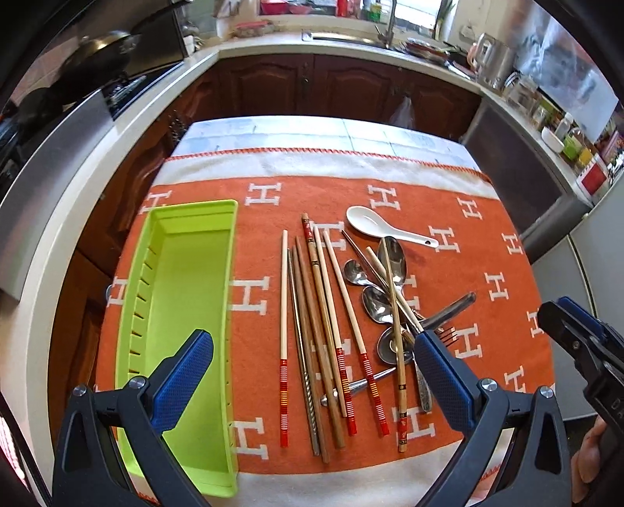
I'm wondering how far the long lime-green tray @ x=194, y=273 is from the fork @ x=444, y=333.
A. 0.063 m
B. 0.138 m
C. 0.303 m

C

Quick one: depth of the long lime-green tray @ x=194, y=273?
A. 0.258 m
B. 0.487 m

A

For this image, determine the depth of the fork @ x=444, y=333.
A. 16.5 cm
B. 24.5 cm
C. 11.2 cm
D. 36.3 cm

B

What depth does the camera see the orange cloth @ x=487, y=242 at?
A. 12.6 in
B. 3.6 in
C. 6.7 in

A

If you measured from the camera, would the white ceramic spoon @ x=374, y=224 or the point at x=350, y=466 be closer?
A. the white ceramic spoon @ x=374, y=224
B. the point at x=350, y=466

B

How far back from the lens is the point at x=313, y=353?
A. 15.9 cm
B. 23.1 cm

B

